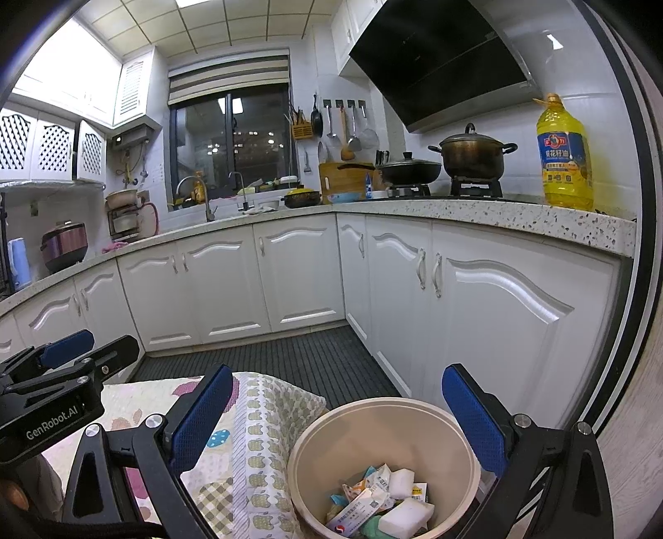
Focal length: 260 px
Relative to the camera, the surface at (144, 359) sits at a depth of 129 centimetres.
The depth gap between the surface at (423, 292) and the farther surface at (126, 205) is 70 centimetres.
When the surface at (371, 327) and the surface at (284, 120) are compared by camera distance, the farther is the surface at (284, 120).
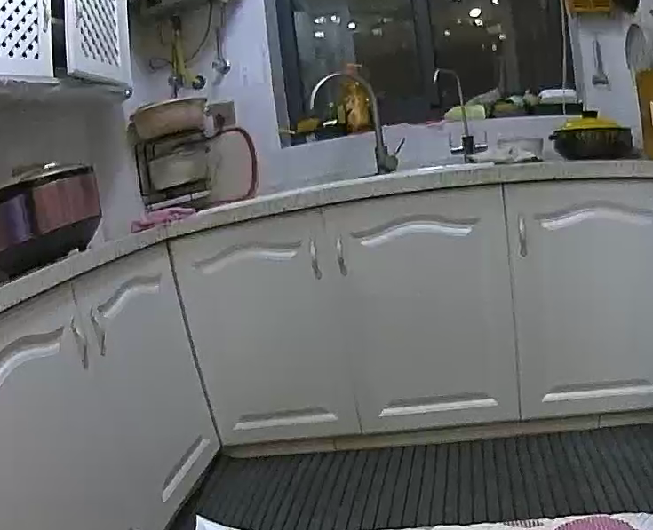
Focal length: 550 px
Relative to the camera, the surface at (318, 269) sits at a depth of 143 centimetres.
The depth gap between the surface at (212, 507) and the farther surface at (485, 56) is 49 centimetres.
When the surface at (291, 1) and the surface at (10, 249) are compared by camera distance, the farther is the surface at (291, 1).
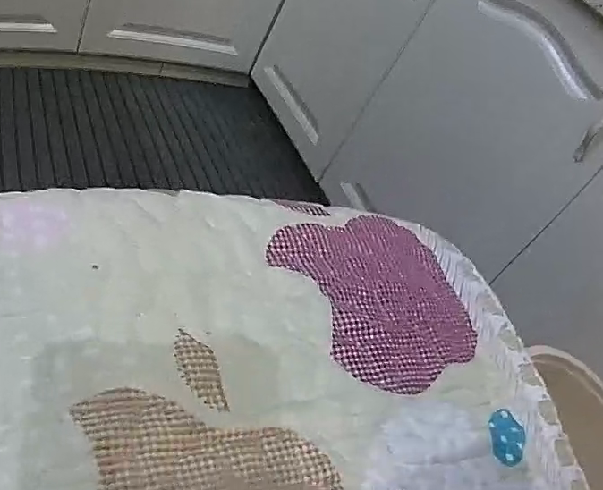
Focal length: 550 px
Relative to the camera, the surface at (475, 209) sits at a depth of 86 centimetres.
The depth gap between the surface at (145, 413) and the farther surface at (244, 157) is 106 centimetres.
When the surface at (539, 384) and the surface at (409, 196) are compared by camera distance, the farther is the surface at (409, 196).
